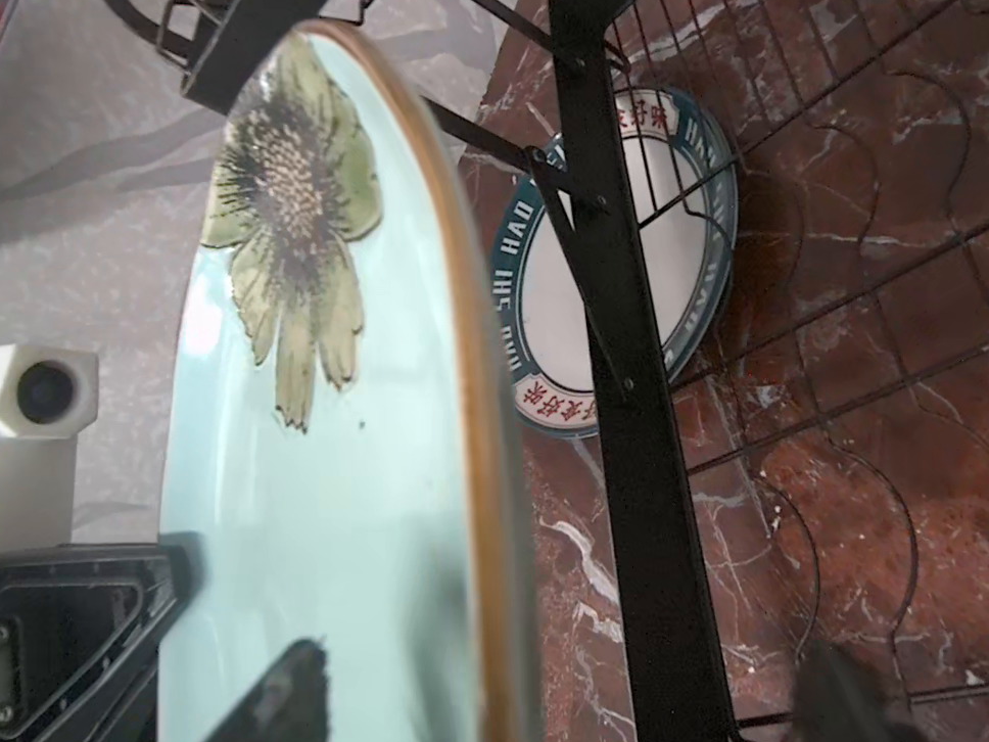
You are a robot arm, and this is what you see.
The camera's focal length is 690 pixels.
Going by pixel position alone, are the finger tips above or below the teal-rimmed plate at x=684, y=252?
below
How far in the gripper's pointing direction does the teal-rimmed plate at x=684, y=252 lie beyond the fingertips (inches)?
10.5
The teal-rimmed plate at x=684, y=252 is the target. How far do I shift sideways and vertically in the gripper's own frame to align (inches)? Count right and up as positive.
[+2.5, -2.5]
